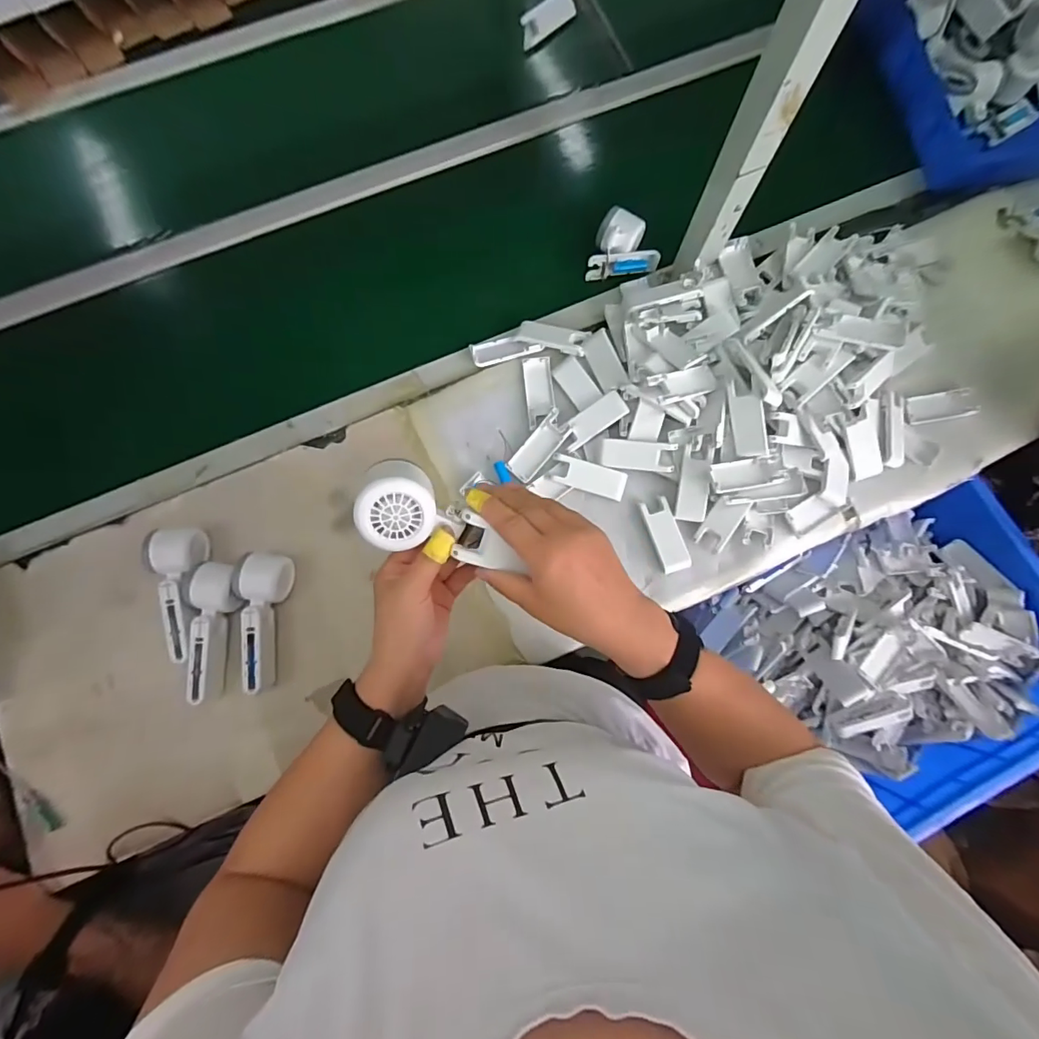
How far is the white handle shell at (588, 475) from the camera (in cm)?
67.4
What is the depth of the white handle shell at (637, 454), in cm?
66.3
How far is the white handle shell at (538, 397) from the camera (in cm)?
69.8
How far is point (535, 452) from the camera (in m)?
0.67
